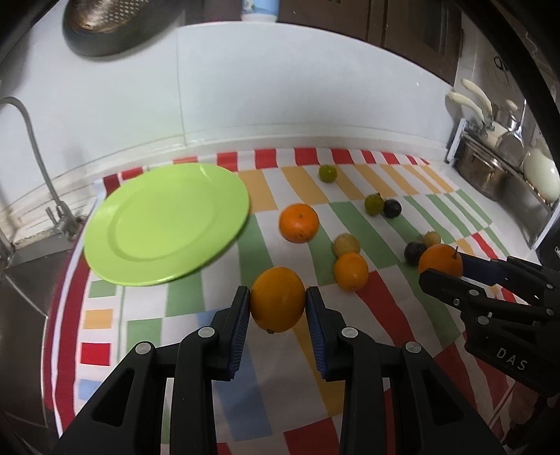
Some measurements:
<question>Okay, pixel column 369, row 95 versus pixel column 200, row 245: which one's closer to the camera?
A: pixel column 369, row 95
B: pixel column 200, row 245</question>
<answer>B</answer>
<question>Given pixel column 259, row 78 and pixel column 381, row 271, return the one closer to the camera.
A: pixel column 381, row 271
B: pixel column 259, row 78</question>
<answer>A</answer>
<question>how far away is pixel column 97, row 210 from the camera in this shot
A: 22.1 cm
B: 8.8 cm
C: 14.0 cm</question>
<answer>A</answer>
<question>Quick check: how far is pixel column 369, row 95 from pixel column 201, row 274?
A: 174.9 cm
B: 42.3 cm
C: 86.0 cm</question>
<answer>B</answer>
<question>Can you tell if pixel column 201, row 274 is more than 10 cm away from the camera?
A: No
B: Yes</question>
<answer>B</answer>
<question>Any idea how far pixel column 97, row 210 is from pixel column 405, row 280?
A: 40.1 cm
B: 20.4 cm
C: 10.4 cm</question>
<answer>A</answer>
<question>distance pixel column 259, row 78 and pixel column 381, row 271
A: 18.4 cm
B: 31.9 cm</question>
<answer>B</answer>
